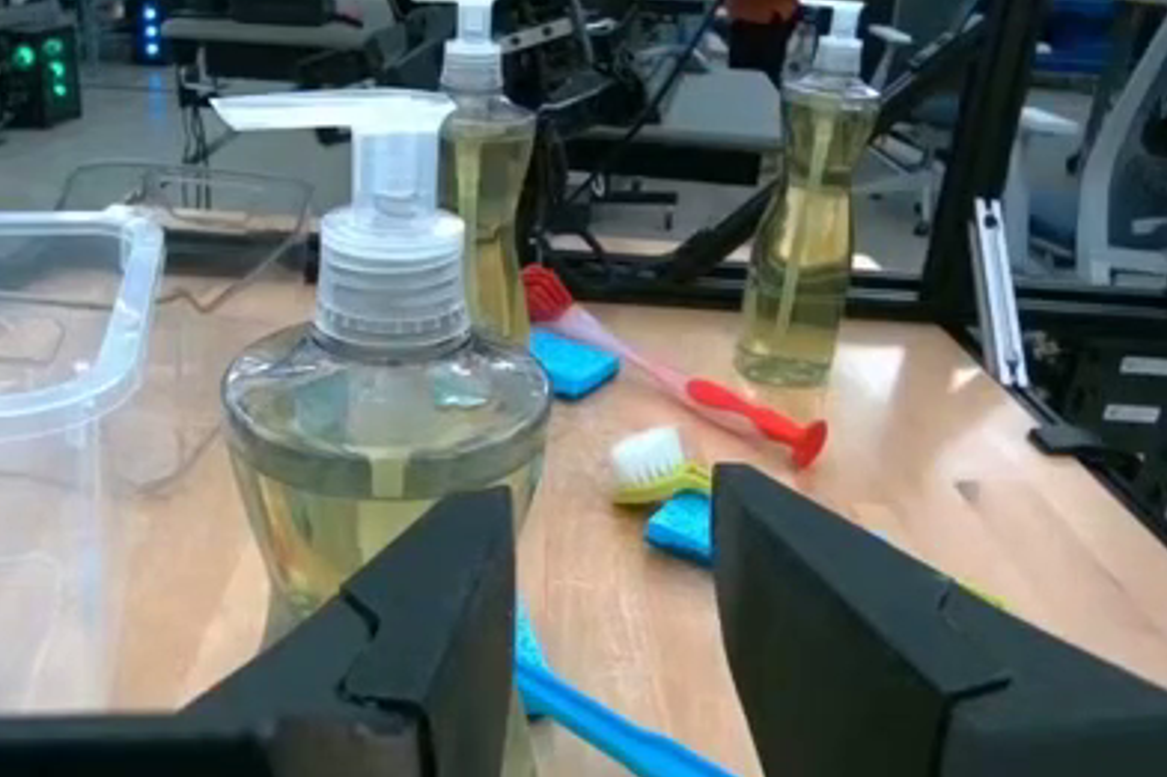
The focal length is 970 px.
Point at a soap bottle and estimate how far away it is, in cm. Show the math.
Position in the image: (799, 251)
Endpoints: (781, 383), (845, 1)
Span in pixels = sqrt((845 - 781)**2 + (383 - 1)**2) = 387 px
Real span ~ 25.0 cm
Distance = focal length * real span / span in pixels = 970 * 25.0 / 387 = 62.7 cm
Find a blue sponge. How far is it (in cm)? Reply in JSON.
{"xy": [582, 367], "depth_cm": 63.4}
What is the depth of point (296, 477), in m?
0.167
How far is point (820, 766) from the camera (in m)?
0.076
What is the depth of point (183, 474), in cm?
51.1
